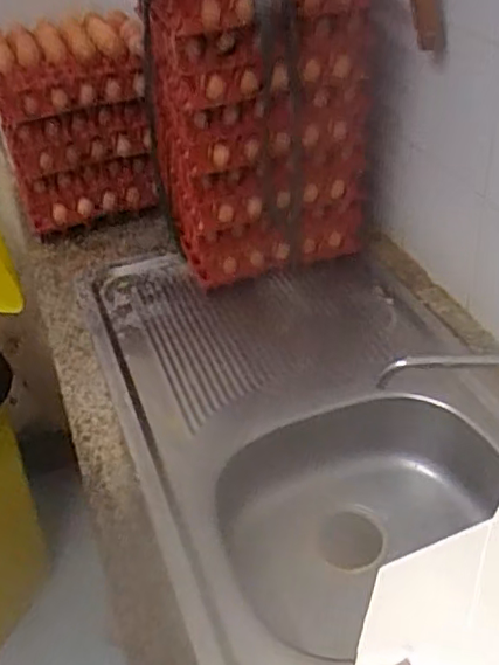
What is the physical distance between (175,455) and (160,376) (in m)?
0.152

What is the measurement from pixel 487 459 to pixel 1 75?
1.023m

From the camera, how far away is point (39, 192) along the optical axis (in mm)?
1347

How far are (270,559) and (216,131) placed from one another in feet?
2.012

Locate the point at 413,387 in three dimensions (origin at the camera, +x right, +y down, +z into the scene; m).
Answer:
(0.230, 0.077, 1.010)

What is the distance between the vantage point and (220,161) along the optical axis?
1061 mm

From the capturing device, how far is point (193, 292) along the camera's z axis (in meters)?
1.240

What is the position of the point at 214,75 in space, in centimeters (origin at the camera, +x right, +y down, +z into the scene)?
(-4.9, -36.1, 101.6)

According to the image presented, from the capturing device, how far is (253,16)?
95.6 centimetres

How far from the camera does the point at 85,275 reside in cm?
129.8

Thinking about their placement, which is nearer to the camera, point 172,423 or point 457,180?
point 172,423

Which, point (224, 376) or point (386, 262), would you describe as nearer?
point (224, 376)

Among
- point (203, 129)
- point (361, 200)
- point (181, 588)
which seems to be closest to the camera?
point (181, 588)

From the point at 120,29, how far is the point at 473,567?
1245 millimetres

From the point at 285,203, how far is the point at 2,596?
3.285 ft

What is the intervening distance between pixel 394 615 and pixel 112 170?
1.138 metres

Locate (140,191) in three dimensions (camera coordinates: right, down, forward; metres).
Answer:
(-0.209, -0.272, 1.400)

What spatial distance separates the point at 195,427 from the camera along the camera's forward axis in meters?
1.017

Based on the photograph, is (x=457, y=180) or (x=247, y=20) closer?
(x=247, y=20)

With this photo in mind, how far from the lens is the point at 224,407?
104.7cm

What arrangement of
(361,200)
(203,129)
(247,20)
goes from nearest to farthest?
(247,20), (203,129), (361,200)

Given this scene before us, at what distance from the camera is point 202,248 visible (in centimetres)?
119.8

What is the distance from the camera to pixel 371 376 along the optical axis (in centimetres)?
105.3
